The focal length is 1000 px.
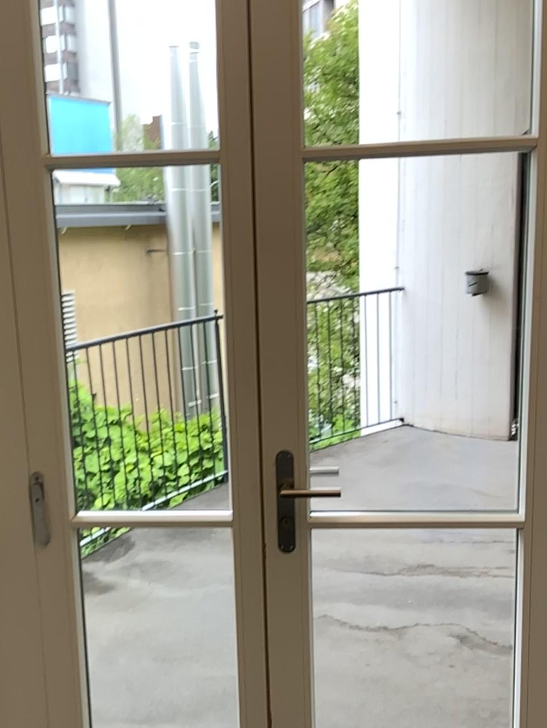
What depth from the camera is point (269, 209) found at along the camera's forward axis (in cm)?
207

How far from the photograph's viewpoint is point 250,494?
216cm

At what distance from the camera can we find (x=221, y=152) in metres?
2.09

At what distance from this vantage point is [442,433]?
15.9 ft

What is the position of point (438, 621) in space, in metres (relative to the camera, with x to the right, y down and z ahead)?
(0.64, 1.00, 3.86)

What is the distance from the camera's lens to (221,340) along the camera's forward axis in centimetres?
212

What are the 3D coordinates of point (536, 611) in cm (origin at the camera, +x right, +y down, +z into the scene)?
(57, 54, 217)

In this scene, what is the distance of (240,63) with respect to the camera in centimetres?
203

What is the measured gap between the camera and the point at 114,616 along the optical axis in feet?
12.2

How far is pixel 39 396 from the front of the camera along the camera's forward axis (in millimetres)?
2158

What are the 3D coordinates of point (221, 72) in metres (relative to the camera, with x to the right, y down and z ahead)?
(-0.10, -0.59, 2.06)

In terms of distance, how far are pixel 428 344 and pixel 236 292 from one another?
113 inches

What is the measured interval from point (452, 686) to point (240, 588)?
145 cm

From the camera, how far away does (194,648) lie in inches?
143
